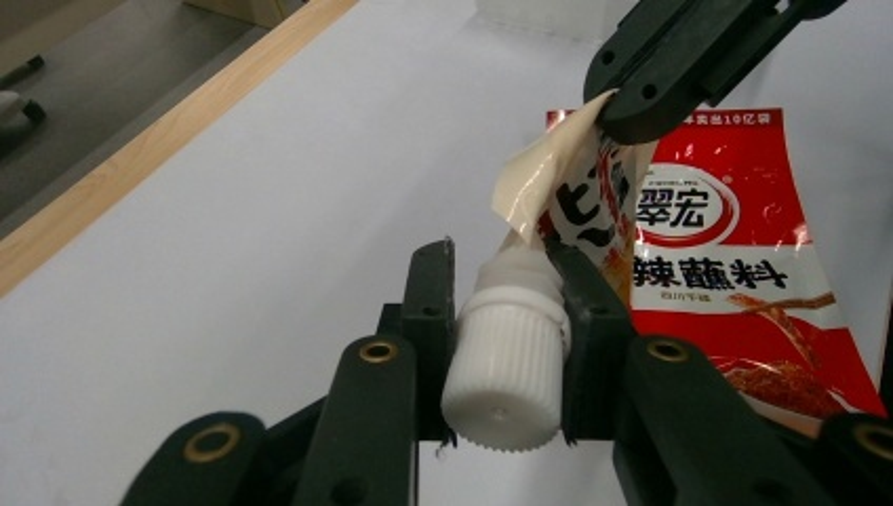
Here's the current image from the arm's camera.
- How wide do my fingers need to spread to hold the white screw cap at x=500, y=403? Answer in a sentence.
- The span of the white screw cap at x=500, y=403 from edge to edge is 1.9cm.
